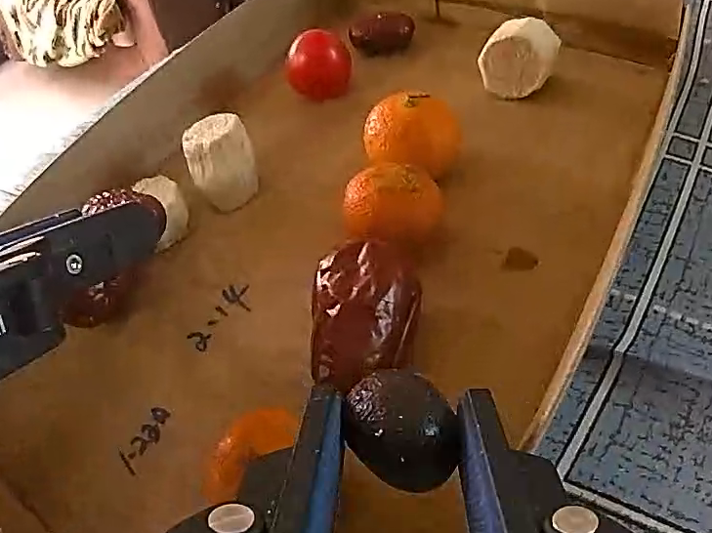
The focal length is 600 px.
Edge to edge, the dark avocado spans 3 centimetres.
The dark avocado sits 11 centimetres from the camera.
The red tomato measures 3 centimetres across.
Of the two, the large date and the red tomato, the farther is the red tomato.
